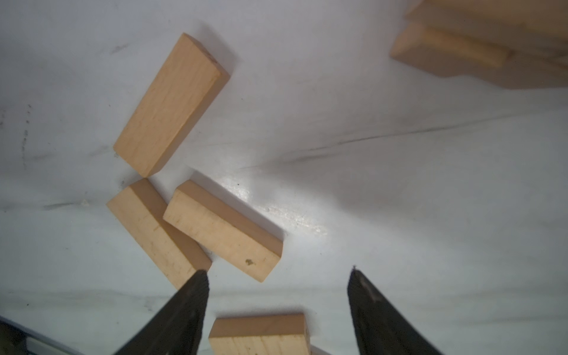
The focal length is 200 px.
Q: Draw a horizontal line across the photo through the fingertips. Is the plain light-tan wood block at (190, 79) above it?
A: Yes
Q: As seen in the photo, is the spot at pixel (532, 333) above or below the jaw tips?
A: Below
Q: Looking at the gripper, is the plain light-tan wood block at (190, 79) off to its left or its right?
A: Left
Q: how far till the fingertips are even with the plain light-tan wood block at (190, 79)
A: 4.6 cm
